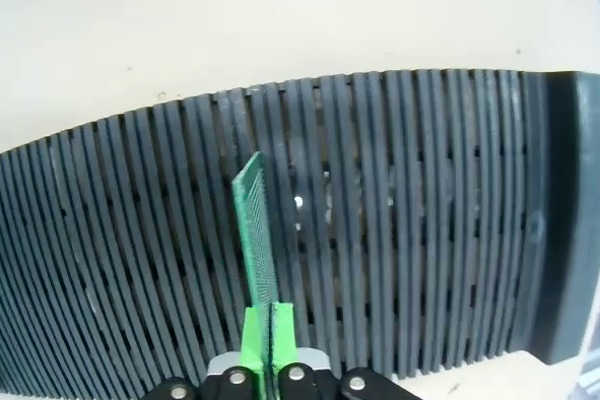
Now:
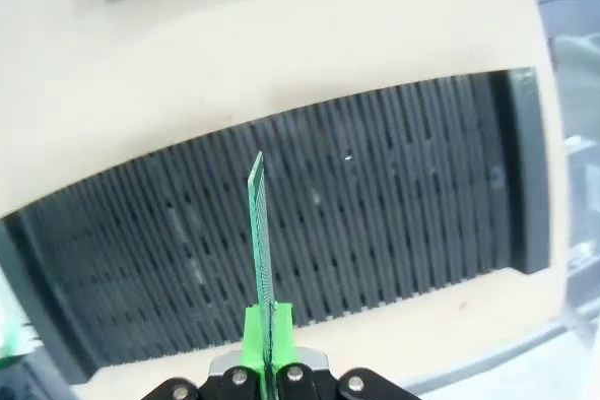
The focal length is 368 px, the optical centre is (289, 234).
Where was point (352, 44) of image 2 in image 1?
[351, 4]
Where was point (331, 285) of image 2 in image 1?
hidden
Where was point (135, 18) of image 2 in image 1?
out of view
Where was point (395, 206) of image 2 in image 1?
[384, 254]
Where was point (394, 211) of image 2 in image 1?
[382, 261]
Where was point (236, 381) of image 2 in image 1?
on the gripper
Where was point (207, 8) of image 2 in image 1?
out of view
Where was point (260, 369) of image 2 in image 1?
on the gripper
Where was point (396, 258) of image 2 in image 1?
[375, 327]
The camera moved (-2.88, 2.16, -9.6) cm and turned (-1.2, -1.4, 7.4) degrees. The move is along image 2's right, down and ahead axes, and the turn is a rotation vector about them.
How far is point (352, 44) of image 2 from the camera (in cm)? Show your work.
In image 1: (351, 4)
Lens distortion: too large to triangulate
Depth: about 25.6 cm
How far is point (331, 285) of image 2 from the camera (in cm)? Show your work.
In image 1: hidden, so can't triangulate
Depth: about 30.1 cm
